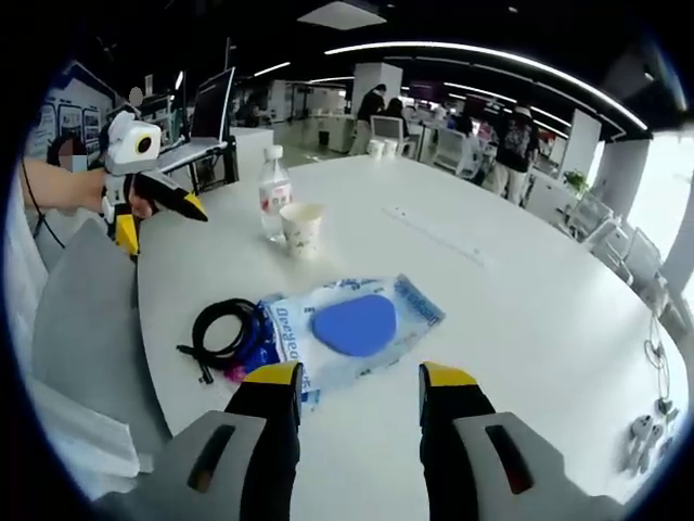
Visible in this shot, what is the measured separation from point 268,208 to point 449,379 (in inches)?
14.61

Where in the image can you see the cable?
(222, 329)

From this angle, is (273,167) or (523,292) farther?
(523,292)

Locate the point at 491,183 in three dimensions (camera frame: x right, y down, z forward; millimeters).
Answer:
(1632, -985, 2352)

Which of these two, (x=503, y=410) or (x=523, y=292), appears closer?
(x=503, y=410)

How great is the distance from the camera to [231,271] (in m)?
0.343

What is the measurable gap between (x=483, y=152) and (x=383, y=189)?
2.717 m

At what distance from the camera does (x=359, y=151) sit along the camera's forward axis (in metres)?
3.449

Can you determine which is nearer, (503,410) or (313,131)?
(503,410)

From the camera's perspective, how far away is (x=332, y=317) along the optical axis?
266 mm

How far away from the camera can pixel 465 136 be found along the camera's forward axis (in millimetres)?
2206

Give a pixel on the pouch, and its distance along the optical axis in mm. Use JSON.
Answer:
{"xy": [352, 326], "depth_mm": 266}

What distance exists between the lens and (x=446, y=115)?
2.826 meters

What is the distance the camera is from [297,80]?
3948 millimetres

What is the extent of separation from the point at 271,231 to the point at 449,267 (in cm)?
34.1

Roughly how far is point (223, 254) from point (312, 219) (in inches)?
7.55

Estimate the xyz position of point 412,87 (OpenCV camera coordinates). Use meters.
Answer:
(0.831, -2.729, 2.693)

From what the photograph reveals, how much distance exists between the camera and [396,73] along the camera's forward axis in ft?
12.434

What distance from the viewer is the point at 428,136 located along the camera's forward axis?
3.089 meters

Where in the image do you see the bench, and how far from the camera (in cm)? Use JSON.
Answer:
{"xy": [543, 326], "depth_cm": 30.5}
